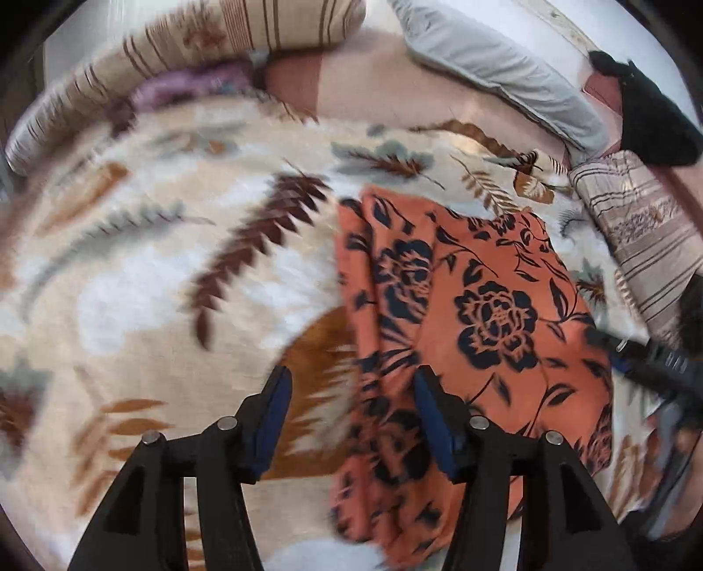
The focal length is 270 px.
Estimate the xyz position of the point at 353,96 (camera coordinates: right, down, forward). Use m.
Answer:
(0.006, -0.375, 0.391)

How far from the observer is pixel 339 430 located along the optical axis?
12.6 centimetres

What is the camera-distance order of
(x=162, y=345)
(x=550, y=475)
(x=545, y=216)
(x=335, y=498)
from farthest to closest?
1. (x=545, y=216)
2. (x=162, y=345)
3. (x=335, y=498)
4. (x=550, y=475)

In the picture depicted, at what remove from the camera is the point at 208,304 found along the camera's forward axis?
15.6 centimetres

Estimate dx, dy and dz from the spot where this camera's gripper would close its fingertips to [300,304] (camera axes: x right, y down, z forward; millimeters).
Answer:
(-31, -33, 37)

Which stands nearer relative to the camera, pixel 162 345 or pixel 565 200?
pixel 162 345

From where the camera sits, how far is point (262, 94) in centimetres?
36.7

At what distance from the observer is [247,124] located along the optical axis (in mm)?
302

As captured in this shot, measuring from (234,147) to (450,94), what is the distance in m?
0.432

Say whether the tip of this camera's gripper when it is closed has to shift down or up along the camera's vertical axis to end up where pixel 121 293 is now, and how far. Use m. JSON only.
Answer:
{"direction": "up", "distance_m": 0.040}

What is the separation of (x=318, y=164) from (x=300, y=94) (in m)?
0.257

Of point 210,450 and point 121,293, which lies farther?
point 121,293

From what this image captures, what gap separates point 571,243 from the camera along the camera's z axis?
1.099 feet

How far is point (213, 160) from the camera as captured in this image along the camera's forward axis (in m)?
0.244

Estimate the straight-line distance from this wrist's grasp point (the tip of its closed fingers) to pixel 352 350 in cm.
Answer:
2.3

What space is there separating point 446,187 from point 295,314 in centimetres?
25.3

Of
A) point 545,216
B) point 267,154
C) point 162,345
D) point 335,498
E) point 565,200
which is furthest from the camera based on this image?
point 565,200

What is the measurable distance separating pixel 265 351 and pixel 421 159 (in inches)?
13.05

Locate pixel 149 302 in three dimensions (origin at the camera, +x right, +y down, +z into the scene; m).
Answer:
(-0.135, 0.001, 0.145)

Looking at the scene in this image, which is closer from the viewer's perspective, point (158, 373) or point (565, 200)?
point (158, 373)

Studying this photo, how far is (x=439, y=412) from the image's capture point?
0.084 metres

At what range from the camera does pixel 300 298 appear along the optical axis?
0.559 ft

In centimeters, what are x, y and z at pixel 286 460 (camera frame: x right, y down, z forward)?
(-3.2, 7.9, 11.4)

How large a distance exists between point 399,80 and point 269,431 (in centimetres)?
55.5

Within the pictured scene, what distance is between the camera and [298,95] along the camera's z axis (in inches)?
15.13

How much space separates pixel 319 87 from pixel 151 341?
482 mm

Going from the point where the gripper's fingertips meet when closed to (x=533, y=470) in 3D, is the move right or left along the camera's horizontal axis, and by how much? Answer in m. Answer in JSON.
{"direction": "right", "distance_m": 0.056}
